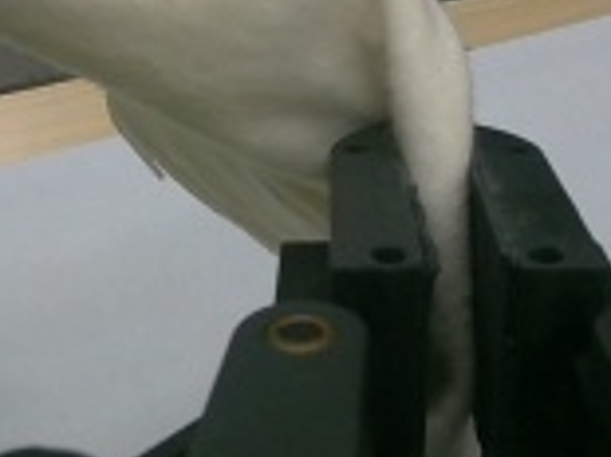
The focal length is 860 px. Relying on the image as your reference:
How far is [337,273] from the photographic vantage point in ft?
0.256

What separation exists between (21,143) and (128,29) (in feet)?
1.323

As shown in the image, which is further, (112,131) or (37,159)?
(112,131)

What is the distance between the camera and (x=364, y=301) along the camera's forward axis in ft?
0.258

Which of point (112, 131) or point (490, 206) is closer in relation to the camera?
point (490, 206)

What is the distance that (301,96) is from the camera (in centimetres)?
11.8

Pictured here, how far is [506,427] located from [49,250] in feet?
1.115

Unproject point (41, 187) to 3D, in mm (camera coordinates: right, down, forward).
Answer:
(-130, -21, 431)

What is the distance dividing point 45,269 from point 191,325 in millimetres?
74

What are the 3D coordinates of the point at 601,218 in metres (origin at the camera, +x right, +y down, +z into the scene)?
(0.149, -0.005, 0.423)

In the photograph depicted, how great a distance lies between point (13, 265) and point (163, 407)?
105 mm

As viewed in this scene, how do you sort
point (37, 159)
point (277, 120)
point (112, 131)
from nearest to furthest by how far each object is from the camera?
point (277, 120) → point (37, 159) → point (112, 131)

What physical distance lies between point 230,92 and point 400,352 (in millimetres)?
51

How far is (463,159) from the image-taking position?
103 millimetres

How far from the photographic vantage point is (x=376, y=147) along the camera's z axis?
0.107 m

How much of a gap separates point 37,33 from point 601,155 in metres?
0.404

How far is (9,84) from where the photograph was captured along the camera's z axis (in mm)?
1715

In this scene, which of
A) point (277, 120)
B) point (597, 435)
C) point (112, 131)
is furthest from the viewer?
point (112, 131)

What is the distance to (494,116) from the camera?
489mm

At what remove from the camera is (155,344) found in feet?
1.170

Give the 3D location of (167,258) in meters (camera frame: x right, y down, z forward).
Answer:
(-0.062, 0.013, 0.394)

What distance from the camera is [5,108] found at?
515 mm

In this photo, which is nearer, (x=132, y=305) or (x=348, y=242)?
(x=348, y=242)
